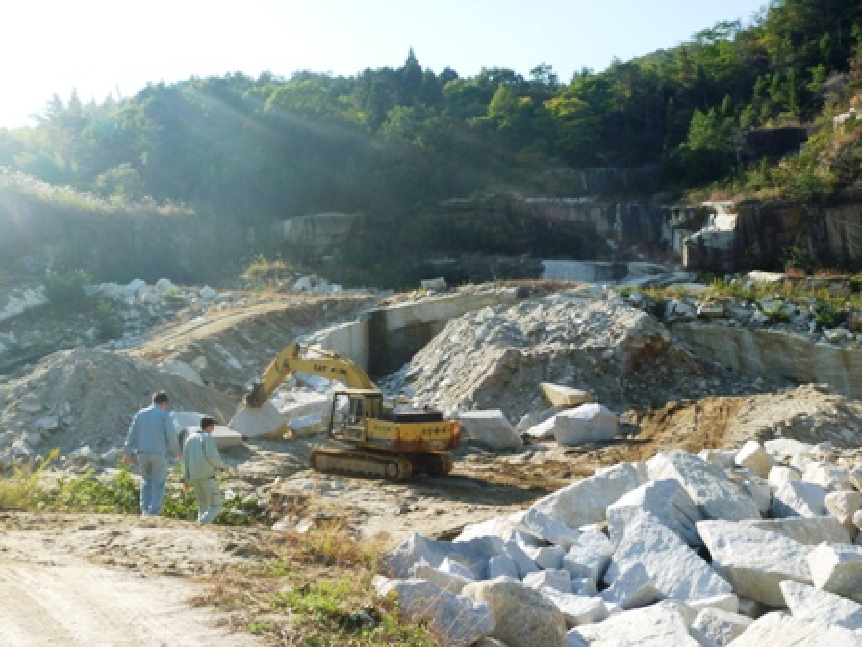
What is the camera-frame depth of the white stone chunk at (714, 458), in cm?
909.4
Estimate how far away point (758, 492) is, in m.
7.68
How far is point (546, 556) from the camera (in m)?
6.59
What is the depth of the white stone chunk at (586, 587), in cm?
623.4
